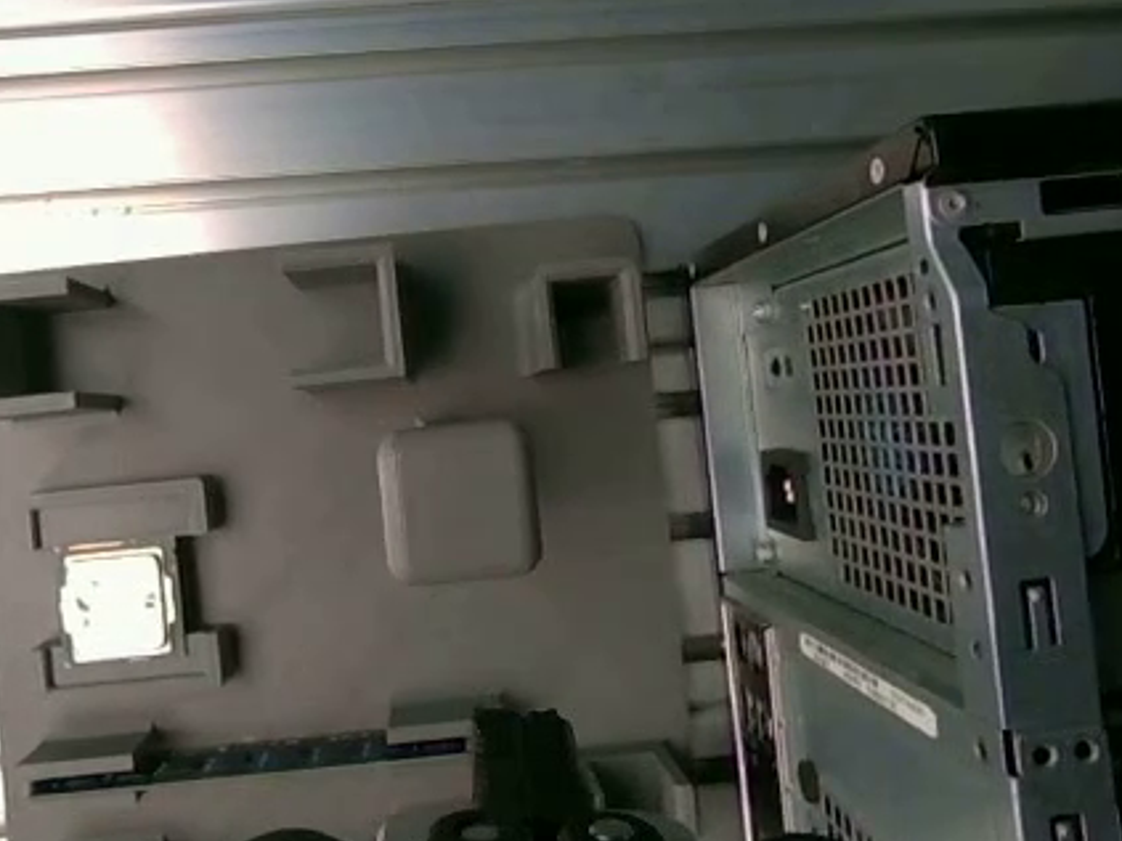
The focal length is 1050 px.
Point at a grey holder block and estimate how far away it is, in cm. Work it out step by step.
Pixel: (6, 314)
Edge pixels: (31, 277), (42, 417)
Size in the image = sqrt((42 - 31)^2 + (417 - 277)^2) = 140 px
Real size: about 4.1 cm
Distance from the camera = focal length * real size / size in the image = 1050 * 4.1 / 140 = 30.8 cm
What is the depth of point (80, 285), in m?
0.31
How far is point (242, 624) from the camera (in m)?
0.33
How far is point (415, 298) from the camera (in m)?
0.34
